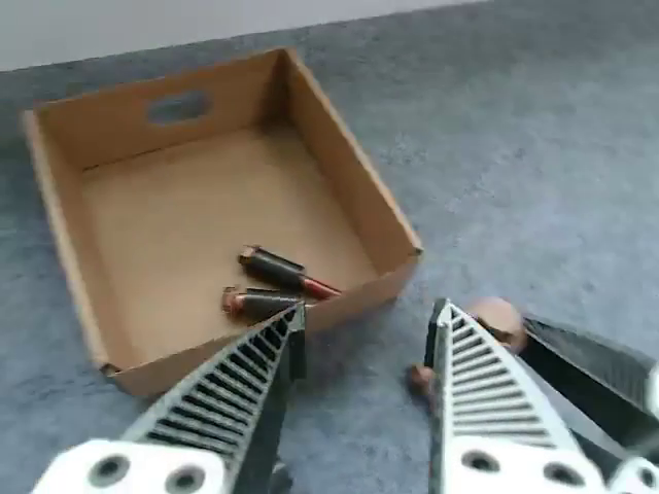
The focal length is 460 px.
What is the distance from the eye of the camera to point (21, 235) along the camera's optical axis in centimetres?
32.8

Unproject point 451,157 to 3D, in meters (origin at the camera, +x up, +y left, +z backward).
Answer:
(0.078, -0.108, -0.413)

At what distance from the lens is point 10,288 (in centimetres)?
30.5

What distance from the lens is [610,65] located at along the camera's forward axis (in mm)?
512

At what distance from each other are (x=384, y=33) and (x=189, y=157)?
267mm

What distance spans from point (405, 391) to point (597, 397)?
15.7cm

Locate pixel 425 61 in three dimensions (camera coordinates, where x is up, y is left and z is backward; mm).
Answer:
(192, -100, -487)

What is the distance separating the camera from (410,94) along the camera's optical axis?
1.495 feet

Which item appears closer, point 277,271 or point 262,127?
point 277,271

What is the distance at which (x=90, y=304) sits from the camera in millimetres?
242

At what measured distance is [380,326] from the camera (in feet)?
1.04

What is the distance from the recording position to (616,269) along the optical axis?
0.36 m

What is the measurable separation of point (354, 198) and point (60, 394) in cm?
22.3

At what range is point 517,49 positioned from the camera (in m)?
0.51

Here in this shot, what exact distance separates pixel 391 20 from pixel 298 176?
10.20 inches

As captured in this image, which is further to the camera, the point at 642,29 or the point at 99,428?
the point at 642,29

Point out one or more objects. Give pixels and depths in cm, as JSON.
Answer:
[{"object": "cardboard box", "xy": [350, 180], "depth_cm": 33.3}]

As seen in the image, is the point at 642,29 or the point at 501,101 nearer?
the point at 501,101
